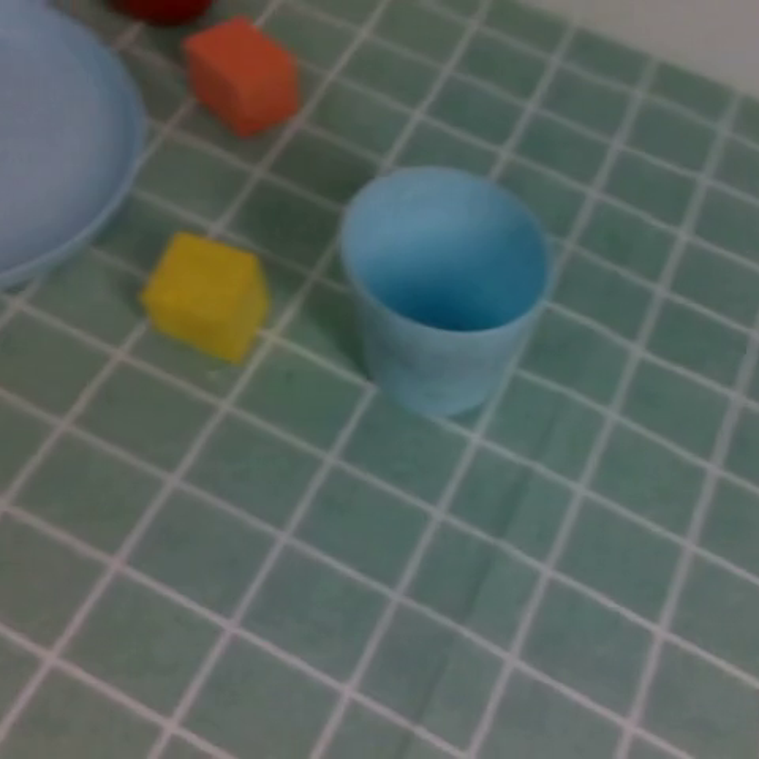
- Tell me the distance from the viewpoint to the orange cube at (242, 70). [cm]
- 44.3 centimeters
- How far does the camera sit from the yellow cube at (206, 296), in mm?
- 375 millimeters
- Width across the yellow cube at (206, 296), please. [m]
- 0.052 meters
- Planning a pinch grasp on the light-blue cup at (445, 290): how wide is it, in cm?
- 7.4 centimeters
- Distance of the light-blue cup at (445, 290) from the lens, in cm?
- 41.2 centimeters
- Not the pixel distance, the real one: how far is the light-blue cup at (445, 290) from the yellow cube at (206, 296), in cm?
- 10.0 centimeters
